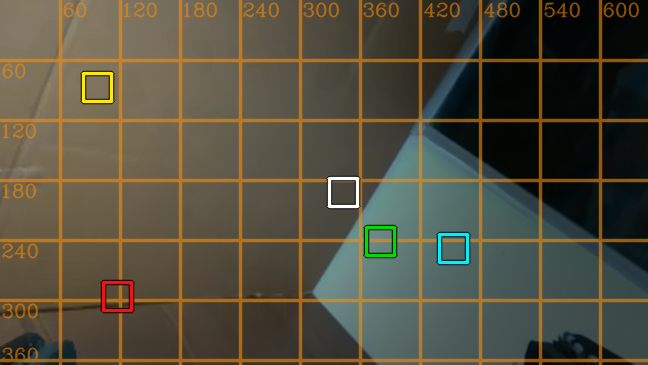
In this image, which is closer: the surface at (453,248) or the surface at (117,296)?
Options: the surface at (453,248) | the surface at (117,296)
the surface at (117,296)
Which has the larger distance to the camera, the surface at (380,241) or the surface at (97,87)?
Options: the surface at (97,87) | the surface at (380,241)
the surface at (380,241)
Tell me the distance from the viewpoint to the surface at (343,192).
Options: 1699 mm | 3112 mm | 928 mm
928 mm
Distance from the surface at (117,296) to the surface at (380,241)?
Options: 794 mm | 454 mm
454 mm
